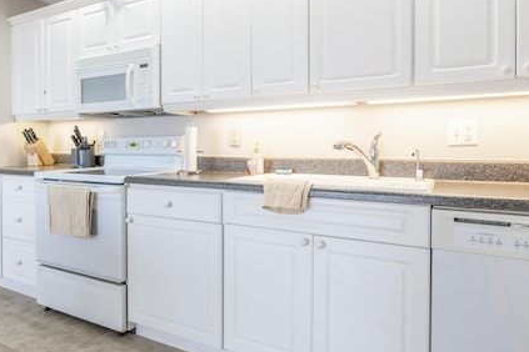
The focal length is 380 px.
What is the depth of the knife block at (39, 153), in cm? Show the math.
Edge pixels: (36, 140), (51, 165)
True span ≈ 25.6 cm
Span in pixels = √((51 - 36)² + (165 - 140)²) = 29 px
Distance from the camera = focal length · true span / span in pixels = 380 · 25.6 / 29 = 335.4 cm
